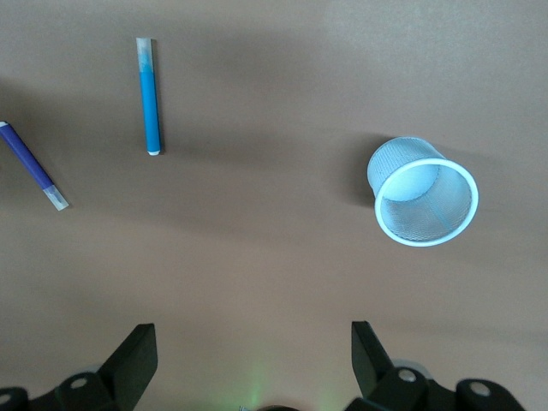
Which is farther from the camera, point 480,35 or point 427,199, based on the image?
point 427,199

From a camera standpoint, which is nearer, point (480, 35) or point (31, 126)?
point (480, 35)

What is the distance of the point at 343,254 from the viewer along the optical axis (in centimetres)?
45.4

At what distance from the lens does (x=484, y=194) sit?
388 millimetres

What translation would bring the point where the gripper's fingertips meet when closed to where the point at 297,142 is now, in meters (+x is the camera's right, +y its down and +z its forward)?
(0.036, -0.135, 0.227)

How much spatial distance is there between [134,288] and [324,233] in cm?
32.8

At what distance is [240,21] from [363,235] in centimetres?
29.2

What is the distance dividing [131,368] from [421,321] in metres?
0.469

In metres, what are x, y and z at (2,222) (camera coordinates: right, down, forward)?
(-0.430, 0.024, 0.515)

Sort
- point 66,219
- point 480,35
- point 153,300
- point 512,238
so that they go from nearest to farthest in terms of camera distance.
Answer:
point 480,35
point 512,238
point 66,219
point 153,300

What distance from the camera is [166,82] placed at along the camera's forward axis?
379mm

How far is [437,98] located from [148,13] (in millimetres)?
319

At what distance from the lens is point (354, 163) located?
0.393m

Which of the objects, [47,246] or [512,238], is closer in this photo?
[512,238]

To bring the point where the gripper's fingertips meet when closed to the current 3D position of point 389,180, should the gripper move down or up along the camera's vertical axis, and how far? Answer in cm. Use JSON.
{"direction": "up", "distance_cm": 8.4}

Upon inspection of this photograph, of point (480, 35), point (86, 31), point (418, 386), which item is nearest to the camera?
point (418, 386)

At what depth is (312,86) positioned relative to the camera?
360mm

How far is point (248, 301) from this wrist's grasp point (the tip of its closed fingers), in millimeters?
368

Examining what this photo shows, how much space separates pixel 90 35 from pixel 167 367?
0.565 m

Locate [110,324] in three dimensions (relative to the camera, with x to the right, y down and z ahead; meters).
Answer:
(-0.297, 0.211, 0.592)

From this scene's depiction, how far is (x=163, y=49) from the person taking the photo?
363 mm

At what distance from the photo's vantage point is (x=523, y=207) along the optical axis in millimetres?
389

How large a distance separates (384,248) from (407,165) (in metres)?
0.179

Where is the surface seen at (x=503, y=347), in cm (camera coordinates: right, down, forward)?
(34.0, 21.0, 49.0)

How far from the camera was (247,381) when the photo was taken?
0.614m

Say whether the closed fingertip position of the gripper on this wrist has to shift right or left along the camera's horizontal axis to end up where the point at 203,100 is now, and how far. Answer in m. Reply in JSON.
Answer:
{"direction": "left", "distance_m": 0.073}

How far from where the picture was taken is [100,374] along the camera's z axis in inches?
4.47
